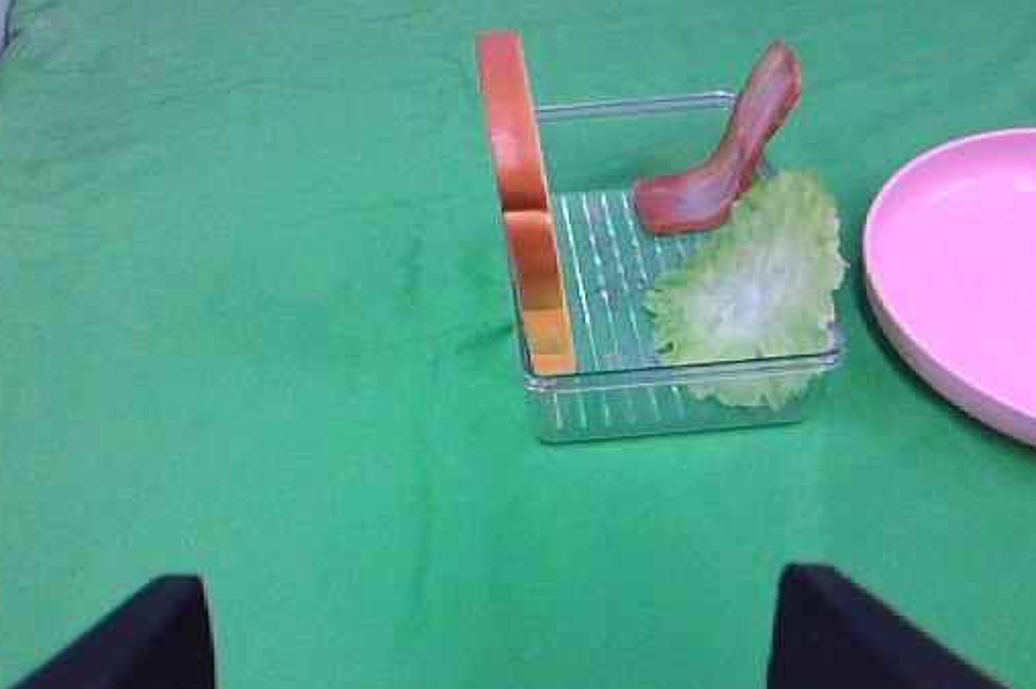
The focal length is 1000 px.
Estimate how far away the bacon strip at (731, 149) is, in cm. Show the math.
True size ≈ 10.7 cm
Edge pixels: (651, 232), (802, 76)
Size in the image = √((802 - 651)² + (232 - 76)²) = 217 px
Depth = focal length × true size / size in the image = 1000 × 10.7 / 217 = 49.3 cm
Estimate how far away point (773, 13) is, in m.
0.672
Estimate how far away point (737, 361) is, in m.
0.407
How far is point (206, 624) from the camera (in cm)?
11.6
